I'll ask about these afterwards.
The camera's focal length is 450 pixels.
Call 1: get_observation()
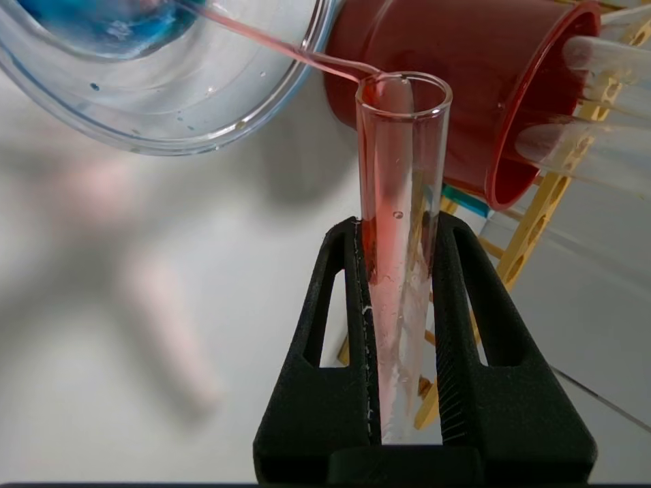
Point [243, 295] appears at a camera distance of 23.2 centimetres.
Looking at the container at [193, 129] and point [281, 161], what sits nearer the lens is the container at [193, 129].
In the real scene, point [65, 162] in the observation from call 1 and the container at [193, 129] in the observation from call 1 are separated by 4.4 centimetres, point to point.
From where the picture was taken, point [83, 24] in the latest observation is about 12.2 centimetres away.
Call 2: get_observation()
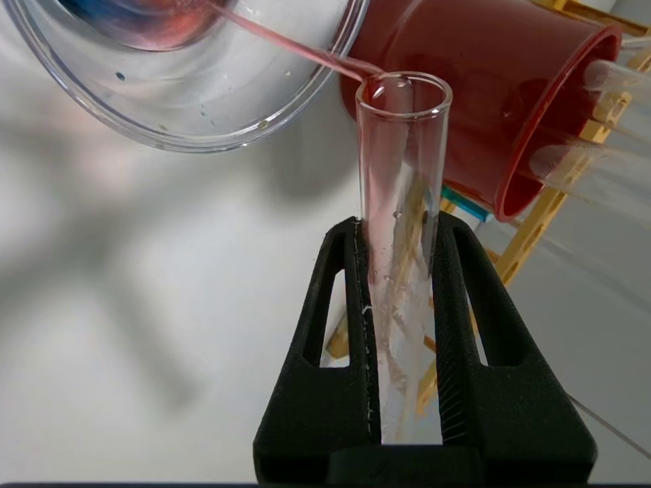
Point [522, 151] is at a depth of 14.3 centimetres.
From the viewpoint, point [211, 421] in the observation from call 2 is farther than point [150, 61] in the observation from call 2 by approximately 16.0 centimetres.
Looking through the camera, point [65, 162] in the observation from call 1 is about 13.7 centimetres away.
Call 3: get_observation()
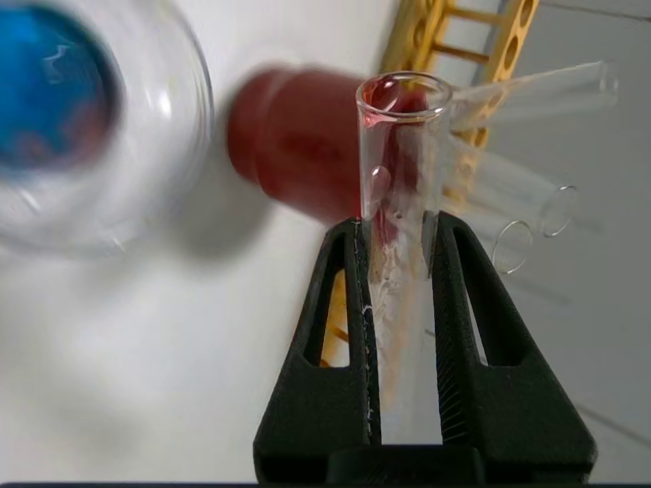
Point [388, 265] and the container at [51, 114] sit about 13.4 centimetres from each other.
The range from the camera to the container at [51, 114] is 16.7 centimetres.
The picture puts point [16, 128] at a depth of 16.0 centimetres.
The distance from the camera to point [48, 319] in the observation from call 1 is 15.7 centimetres.
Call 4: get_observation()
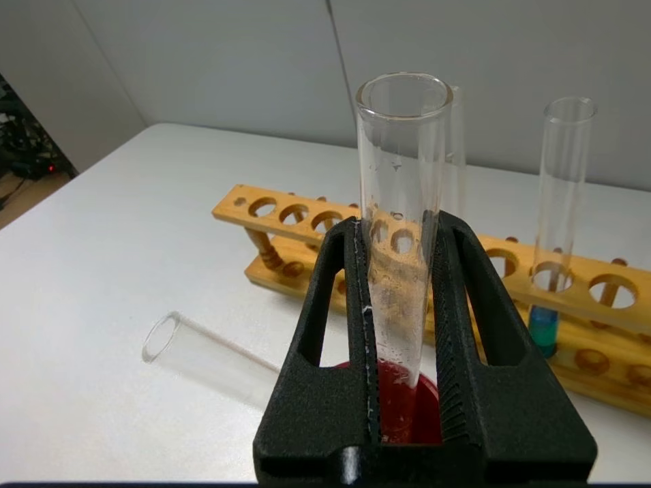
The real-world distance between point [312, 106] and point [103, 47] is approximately 35.8 centimetres.
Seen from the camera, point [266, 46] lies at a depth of 50.6 centimetres.
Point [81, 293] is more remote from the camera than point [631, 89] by 13.4 centimetres.
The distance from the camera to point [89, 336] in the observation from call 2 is 17.7 centimetres.
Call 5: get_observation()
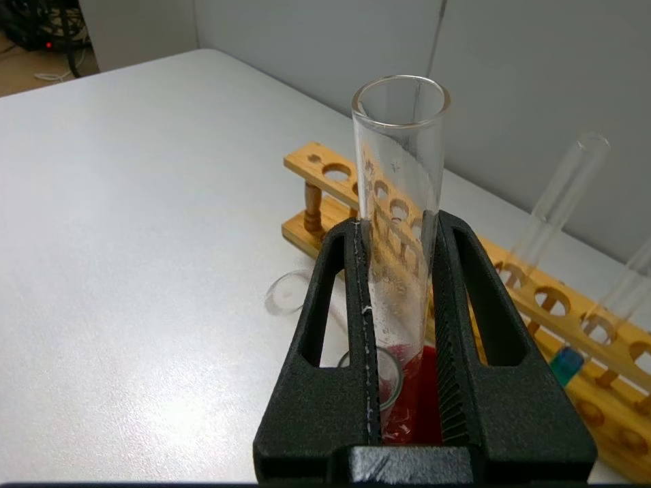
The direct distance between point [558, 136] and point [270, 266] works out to 29.8 centimetres.
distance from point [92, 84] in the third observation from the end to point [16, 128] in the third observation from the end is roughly 3.1 centimetres
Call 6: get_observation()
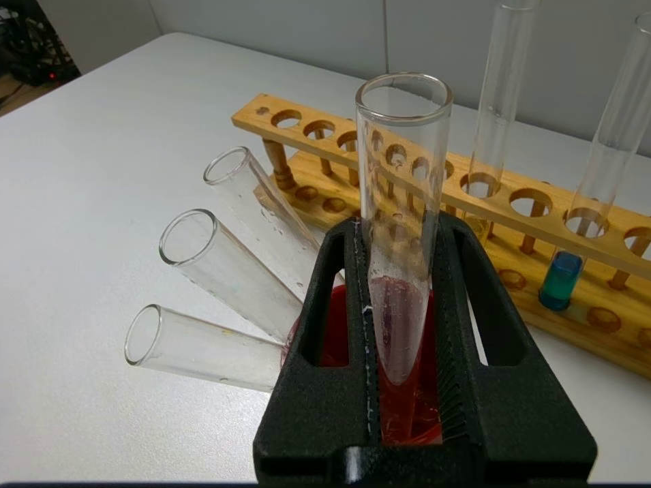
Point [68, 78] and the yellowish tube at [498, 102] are 276.6 centimetres apart.
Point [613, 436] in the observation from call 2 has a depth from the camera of 42.3 centimetres.
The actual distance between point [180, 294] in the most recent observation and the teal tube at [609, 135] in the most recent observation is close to 29.1 centimetres.
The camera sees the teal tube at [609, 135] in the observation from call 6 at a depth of 16.9 centimetres.
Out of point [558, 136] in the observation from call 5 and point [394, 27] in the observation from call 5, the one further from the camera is point [394, 27] in the observation from call 5.
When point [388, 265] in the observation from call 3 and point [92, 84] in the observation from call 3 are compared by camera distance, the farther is point [92, 84] in the observation from call 3.
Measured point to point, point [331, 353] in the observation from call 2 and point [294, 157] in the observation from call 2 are 21.3 centimetres apart.
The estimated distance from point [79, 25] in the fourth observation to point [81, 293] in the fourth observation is 42.8 centimetres.
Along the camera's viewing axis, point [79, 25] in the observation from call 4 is 66.3 centimetres out.
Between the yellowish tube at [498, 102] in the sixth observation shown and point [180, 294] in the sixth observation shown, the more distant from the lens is point [180, 294] in the sixth observation shown.
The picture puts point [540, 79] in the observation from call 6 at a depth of 39.1 centimetres.
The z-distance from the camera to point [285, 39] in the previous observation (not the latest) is 59.8 centimetres.
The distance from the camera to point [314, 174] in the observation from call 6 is 38.8 centimetres.
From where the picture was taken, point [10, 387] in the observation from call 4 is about 38.8 centimetres away.
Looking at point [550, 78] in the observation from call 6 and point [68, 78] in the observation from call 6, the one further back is point [68, 78] in the observation from call 6.
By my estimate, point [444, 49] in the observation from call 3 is 35.7 centimetres from the camera.
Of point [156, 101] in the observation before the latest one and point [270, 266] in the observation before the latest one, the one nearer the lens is point [270, 266] in the observation before the latest one.
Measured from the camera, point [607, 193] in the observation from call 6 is 19.3 centimetres away.
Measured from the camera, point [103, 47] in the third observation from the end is 67.1 centimetres away.
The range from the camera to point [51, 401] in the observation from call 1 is 17.5 centimetres.
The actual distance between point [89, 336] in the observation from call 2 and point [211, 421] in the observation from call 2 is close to 14.2 centimetres.
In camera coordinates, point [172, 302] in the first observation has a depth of 19.7 centimetres.
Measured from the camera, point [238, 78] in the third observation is 23.1 centimetres away.
